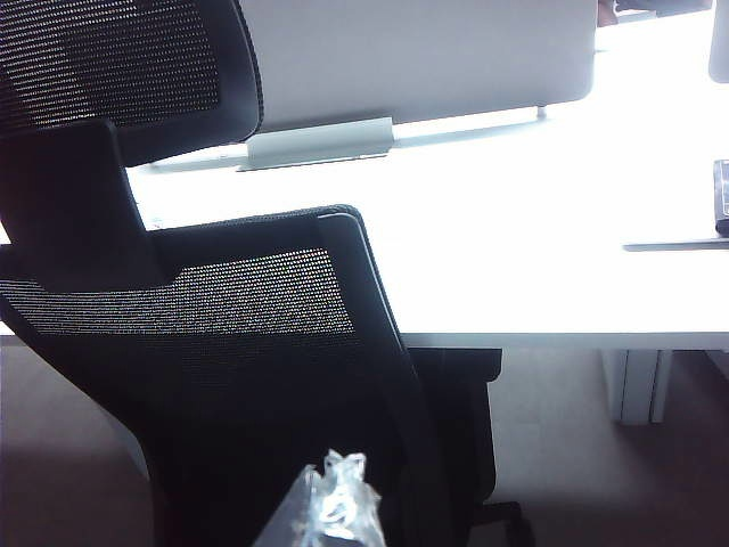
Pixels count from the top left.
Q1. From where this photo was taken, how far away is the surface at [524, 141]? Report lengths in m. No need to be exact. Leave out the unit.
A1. 1.03

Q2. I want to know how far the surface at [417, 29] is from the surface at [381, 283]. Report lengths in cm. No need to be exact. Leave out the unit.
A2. 79

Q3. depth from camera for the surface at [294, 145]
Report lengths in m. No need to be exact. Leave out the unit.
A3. 1.23

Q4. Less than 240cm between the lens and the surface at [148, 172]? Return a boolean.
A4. true

